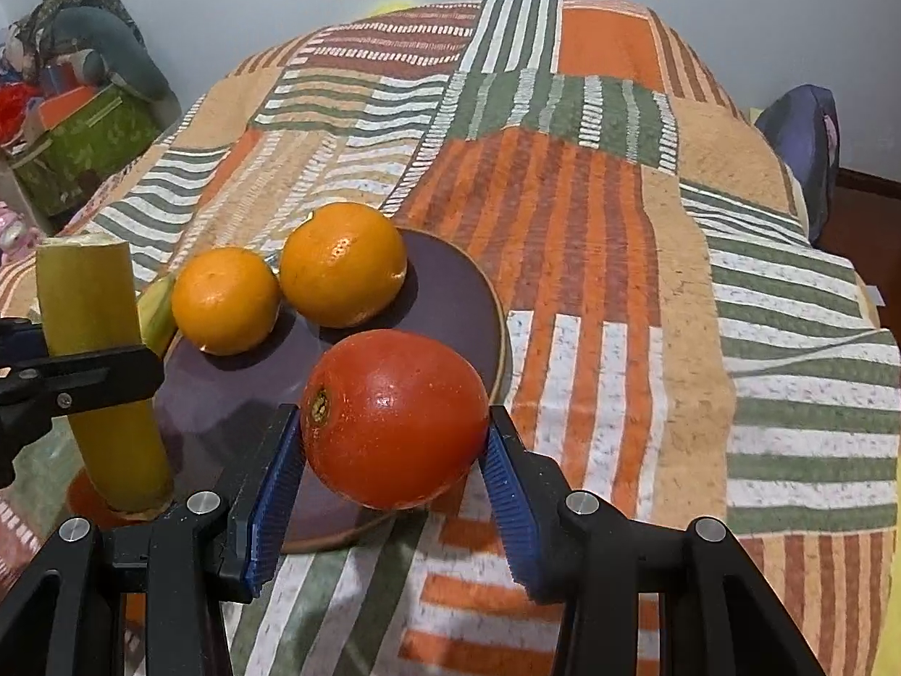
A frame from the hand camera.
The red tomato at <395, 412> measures 4.3 centimeters across.
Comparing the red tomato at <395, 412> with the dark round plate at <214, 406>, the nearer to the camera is the red tomato.
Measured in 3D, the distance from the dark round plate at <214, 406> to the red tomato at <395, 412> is 17.2 centimeters.
